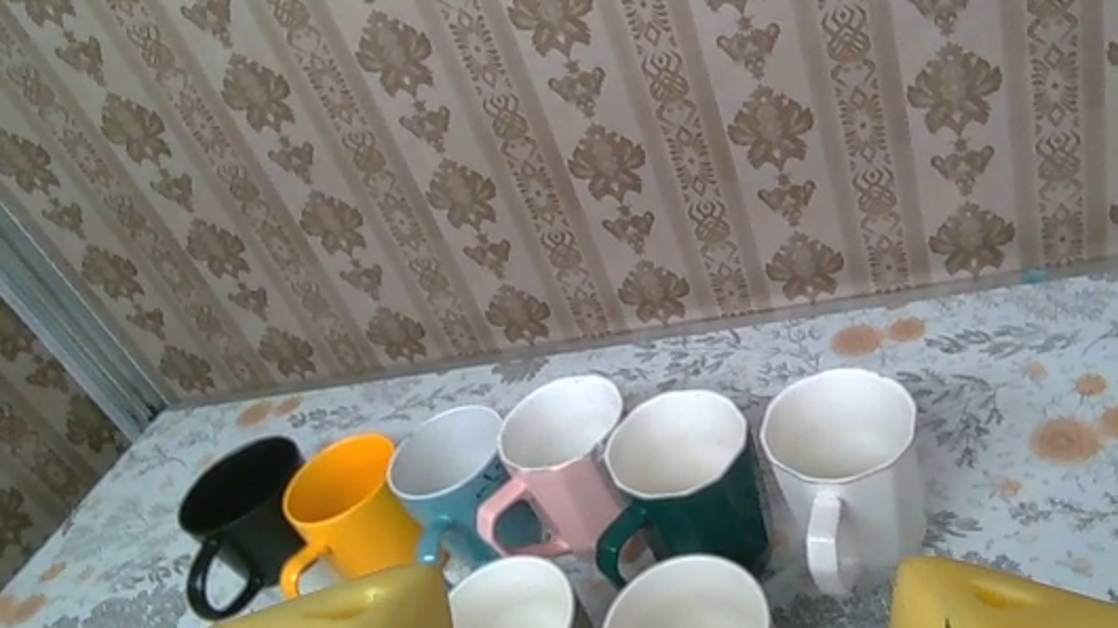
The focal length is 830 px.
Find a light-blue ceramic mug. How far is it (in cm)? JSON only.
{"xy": [458, 449], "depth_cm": 56.9}
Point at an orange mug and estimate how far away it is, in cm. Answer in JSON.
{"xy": [328, 485], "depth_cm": 58.1}
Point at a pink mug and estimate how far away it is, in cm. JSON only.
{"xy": [553, 435], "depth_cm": 54.2}
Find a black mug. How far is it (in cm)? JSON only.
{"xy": [220, 508], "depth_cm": 59.8}
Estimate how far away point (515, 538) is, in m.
0.52
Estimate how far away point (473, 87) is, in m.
0.68
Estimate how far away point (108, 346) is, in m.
0.91
